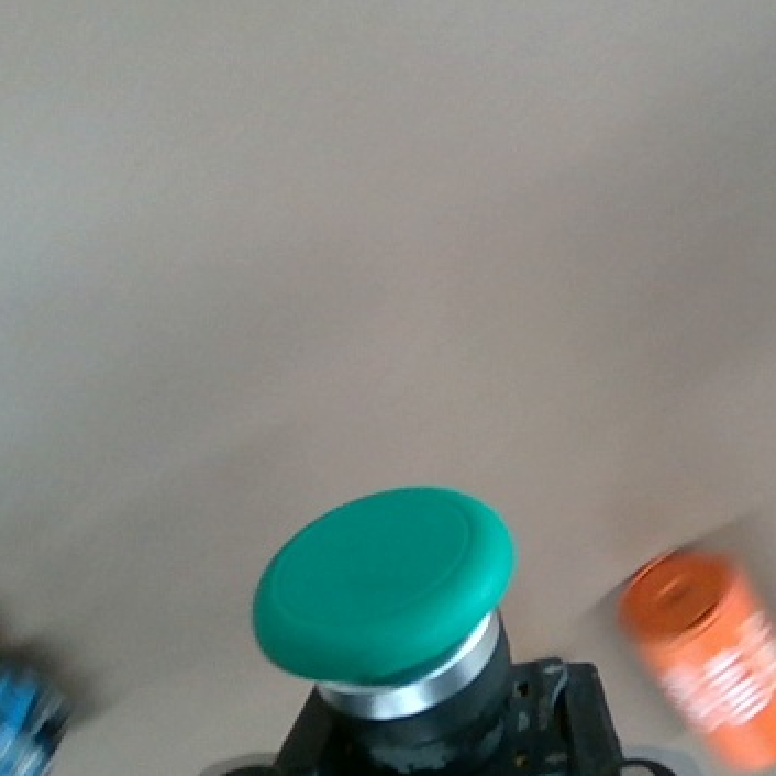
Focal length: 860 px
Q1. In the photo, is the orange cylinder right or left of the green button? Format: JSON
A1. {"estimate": "right"}

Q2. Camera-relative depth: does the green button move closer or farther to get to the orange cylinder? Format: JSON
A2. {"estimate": "farther"}

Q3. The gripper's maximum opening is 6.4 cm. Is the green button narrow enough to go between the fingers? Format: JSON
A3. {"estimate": true}

